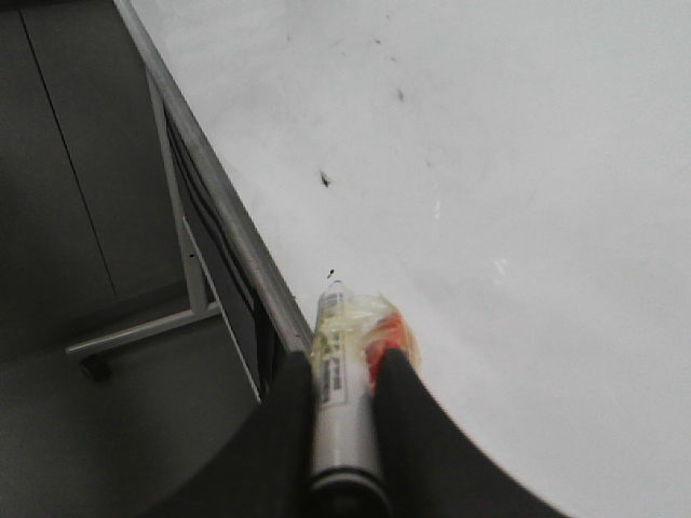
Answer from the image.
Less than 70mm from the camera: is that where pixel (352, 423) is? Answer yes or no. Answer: no
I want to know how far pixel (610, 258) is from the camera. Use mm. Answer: 217mm
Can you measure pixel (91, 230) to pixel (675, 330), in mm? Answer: 1068mm
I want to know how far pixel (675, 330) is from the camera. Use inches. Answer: 8in
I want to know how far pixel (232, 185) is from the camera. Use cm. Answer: 39cm
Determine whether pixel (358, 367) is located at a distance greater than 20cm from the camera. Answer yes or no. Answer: no
